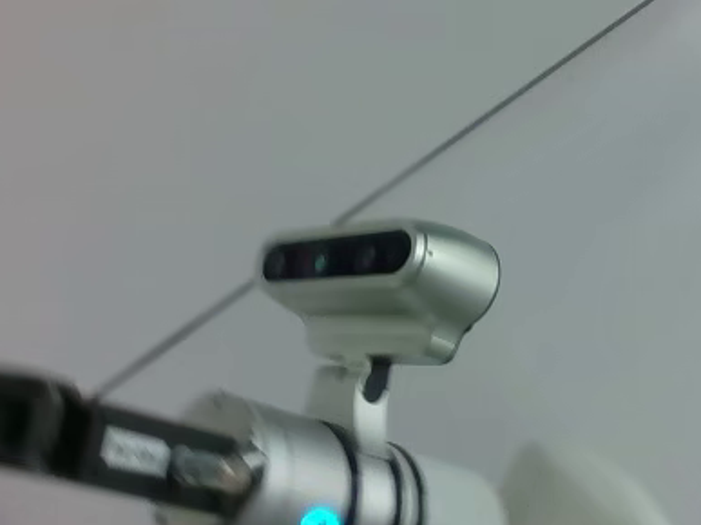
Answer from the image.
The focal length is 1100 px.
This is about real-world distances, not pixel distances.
Pixel (584, 361) lies at a distance from pixel (662, 285) of about 8.1 cm.
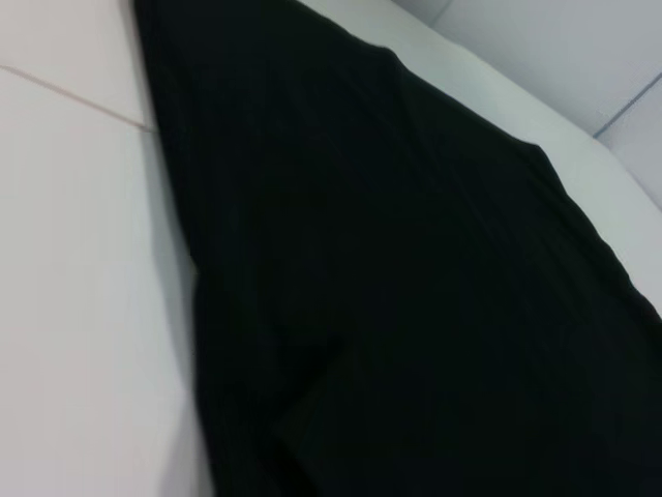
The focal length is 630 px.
Pixel (244, 408) lies at a distance from pixel (17, 70) of about 18.1 cm.
